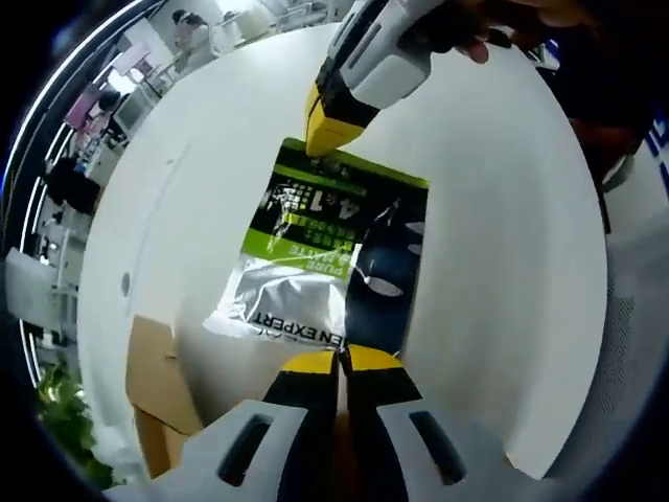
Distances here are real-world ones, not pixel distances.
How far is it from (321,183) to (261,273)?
74 mm

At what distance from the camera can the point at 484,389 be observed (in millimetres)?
106

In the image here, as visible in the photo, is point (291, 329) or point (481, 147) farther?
point (481, 147)

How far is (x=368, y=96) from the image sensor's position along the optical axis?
80mm

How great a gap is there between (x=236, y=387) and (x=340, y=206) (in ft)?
0.55

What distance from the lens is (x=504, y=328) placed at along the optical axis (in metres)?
0.12

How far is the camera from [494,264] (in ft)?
0.43

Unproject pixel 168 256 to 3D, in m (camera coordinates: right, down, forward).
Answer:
(-0.203, 0.009, 0.199)

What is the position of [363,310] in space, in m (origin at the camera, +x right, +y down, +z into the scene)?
(0.012, 0.037, 0.130)

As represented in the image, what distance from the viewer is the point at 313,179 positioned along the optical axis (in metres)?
0.15

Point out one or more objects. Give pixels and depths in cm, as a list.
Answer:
- pouch [330,263]: 13.8 cm

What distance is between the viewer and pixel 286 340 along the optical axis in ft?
0.39

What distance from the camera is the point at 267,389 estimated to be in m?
0.14

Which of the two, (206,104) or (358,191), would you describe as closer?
(358,191)

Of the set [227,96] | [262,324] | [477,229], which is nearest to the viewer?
[262,324]

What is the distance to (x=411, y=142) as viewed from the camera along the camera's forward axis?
17.1cm

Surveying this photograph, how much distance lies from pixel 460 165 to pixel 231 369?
257 millimetres

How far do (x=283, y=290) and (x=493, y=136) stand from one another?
23.0cm
